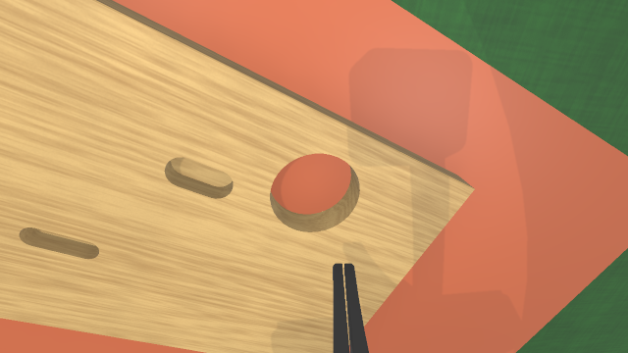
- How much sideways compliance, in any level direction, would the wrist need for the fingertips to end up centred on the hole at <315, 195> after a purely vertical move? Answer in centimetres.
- 2.3 cm.
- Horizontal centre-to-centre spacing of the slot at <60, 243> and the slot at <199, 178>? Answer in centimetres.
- 7.2 cm.
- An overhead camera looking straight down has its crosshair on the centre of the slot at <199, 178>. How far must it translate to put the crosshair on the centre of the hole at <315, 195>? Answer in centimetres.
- 5.4 cm.
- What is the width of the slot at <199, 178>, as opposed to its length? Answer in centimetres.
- 1.5 cm.
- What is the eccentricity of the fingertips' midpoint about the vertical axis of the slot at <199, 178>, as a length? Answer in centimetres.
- 7.0 cm.
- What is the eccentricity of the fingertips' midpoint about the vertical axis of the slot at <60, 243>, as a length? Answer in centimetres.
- 12.7 cm.
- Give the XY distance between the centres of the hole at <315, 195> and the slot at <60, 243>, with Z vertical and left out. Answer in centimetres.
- 12.0 cm.
